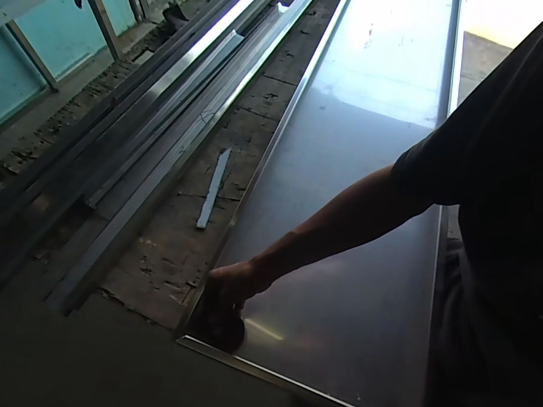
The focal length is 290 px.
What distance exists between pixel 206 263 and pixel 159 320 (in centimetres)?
12.5

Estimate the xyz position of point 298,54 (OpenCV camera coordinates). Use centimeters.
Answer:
(8.5, -46.6, 91.1)

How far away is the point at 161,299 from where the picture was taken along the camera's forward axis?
1.744 feet

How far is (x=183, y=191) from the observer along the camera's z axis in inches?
25.63

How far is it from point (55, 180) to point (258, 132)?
0.476 metres

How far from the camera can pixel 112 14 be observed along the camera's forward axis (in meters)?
2.212

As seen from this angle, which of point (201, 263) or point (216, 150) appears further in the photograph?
point (216, 150)

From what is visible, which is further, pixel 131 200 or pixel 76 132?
pixel 76 132

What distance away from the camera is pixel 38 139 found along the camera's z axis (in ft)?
2.306

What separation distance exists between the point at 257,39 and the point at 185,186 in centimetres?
53.6

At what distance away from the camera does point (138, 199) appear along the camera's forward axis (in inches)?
24.51

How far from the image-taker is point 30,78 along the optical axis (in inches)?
71.56

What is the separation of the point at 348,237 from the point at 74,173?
0.611 meters

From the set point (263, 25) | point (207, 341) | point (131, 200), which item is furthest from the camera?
point (263, 25)

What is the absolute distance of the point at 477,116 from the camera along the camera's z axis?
0.888ft

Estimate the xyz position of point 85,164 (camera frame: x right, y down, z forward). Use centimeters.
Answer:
(-41.6, -8.7, 65.5)

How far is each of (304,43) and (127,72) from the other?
546mm

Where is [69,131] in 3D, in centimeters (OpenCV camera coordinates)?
(-49.6, -17.8, 71.8)

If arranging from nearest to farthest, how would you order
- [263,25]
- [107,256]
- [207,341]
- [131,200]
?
[207,341] → [107,256] → [131,200] → [263,25]

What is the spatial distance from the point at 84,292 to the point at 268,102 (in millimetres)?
611

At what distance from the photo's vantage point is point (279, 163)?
0.671m

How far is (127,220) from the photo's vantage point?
1.950 ft

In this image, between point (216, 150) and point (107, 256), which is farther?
point (216, 150)
